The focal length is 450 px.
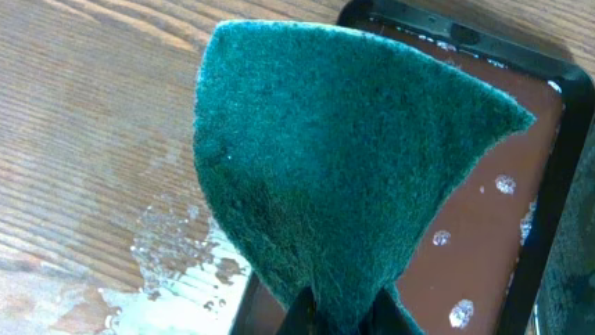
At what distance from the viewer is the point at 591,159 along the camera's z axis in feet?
1.04

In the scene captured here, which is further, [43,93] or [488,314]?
[43,93]

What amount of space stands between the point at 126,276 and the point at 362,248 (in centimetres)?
29.4

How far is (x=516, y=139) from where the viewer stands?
31.9 cm

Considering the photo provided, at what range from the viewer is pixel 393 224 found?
8.7 cm

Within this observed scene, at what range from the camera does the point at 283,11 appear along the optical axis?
337mm

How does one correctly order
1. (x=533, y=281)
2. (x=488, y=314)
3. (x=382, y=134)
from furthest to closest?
(x=488, y=314) → (x=533, y=281) → (x=382, y=134)

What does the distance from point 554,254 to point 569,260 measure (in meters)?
0.01

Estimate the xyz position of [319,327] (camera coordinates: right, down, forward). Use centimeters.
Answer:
(0.4, 2.8, 8.0)

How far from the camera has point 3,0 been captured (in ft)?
1.14

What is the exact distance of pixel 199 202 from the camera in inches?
13.30

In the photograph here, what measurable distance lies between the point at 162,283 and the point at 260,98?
0.28m

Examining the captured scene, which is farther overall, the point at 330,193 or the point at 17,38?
the point at 17,38

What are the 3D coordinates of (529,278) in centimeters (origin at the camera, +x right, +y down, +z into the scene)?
(16.2, 7.8, 30.1)

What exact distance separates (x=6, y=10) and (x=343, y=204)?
0.36 m

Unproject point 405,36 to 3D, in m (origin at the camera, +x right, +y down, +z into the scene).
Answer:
(0.079, -0.096, 0.319)

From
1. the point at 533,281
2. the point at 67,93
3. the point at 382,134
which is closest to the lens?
the point at 382,134

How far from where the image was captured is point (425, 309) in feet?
1.06

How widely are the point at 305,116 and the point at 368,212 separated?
23 millimetres

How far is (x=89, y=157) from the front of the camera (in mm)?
342

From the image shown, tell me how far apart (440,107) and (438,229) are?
25.3cm

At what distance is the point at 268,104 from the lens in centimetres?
9.4

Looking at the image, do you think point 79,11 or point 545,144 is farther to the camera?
point 79,11
